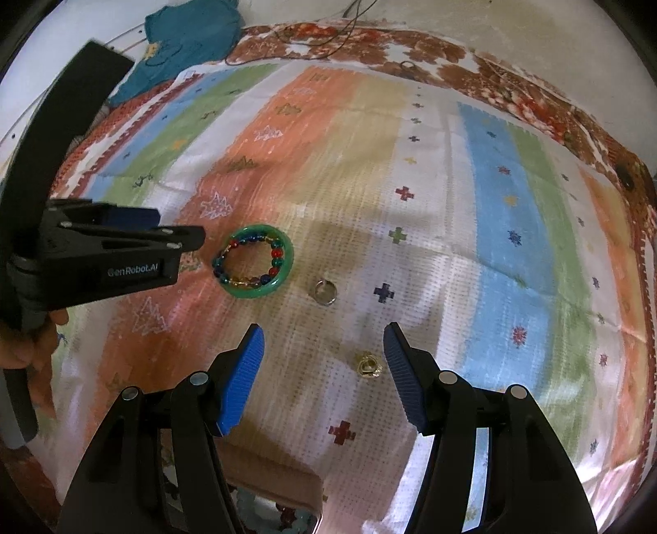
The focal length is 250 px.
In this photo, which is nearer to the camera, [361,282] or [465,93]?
[361,282]

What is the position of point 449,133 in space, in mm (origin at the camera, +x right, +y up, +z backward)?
(184, 204, -309)

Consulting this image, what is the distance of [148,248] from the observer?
0.09 metres

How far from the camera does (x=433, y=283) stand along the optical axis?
202mm

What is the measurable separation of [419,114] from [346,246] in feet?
0.93

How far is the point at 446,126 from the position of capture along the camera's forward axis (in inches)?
12.53

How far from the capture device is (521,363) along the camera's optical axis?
0.17 metres

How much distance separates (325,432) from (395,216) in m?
0.20

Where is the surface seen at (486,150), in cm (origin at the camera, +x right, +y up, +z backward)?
(24.2, 18.1, -29.9)

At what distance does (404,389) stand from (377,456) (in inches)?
4.09

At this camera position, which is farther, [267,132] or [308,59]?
[308,59]

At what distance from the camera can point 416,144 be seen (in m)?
0.29

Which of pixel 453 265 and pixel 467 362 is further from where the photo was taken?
pixel 453 265

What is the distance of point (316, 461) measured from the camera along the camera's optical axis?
5.74 inches

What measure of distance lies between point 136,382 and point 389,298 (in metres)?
0.23

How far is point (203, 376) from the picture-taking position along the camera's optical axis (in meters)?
0.07

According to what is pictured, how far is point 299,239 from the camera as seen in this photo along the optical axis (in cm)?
22.6
